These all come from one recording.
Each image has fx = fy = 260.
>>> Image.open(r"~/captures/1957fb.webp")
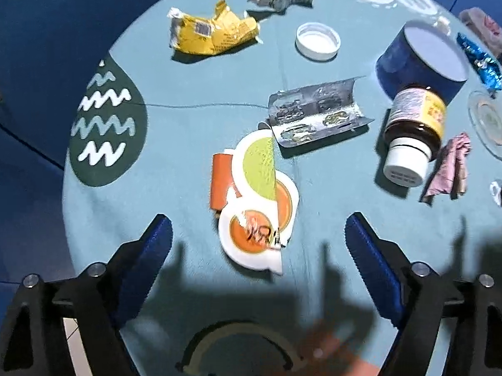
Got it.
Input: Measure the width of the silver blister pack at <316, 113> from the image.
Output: Roughly 3.8 cm
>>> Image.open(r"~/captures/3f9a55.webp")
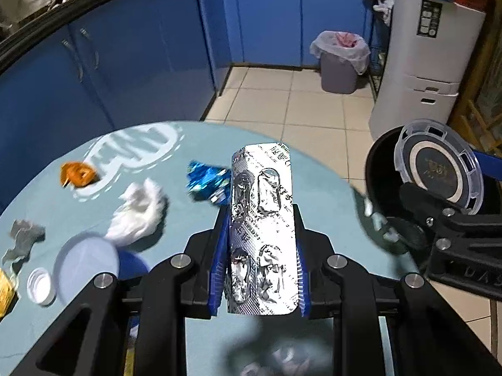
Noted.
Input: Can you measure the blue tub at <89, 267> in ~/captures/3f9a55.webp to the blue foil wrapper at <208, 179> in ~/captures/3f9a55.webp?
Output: Roughly 13.6 cm
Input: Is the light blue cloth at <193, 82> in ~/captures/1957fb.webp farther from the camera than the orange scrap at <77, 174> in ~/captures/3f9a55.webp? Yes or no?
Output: No
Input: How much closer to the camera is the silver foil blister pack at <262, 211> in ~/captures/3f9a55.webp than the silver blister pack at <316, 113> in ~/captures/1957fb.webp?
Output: 8.3 cm
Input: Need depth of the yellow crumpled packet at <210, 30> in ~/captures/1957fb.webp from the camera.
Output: Roughly 20.0 cm
